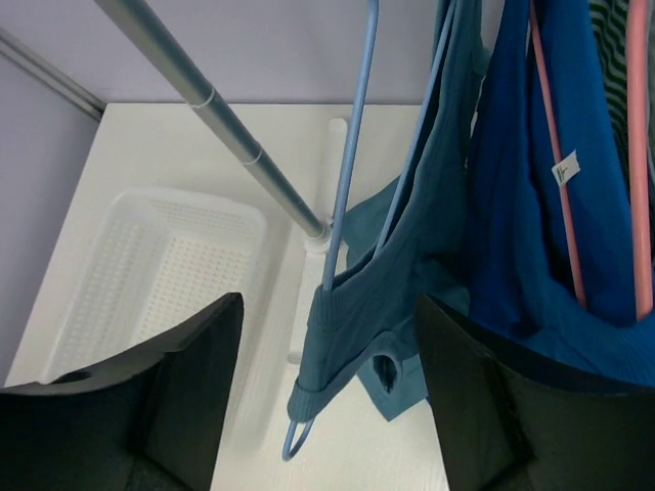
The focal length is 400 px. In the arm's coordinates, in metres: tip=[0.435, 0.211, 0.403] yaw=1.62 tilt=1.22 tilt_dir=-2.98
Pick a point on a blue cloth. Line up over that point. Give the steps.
Blue cloth: pixel (360, 326)
Where the gripper would land: (366, 327)
Offset right in the image: about -0.004 m
Offset up in the image: about 0.001 m
Image right, in the arm's axes = (cos(yaw), sin(yaw)) = (cos(1.62), sin(1.62)) = (-0.049, 0.999)
Image up, in the arm's axes = (-sin(yaw), cos(yaw)) = (-0.999, -0.049)
Move = offset right * image right + offset up * image up = -0.004 * (-0.049, 0.999) + 0.001 * (-0.999, -0.049) = (-0.001, -0.004) m
Goal = tip + move = (0.435, 0.211) + (-0.001, -0.004) = (0.434, 0.207) m
Distance to move = sqrt((-0.001)^2 + (-0.004)^2) = 0.004 m
Lined up before the move (within 0.02 m)? 0.004 < 0.02, so yes
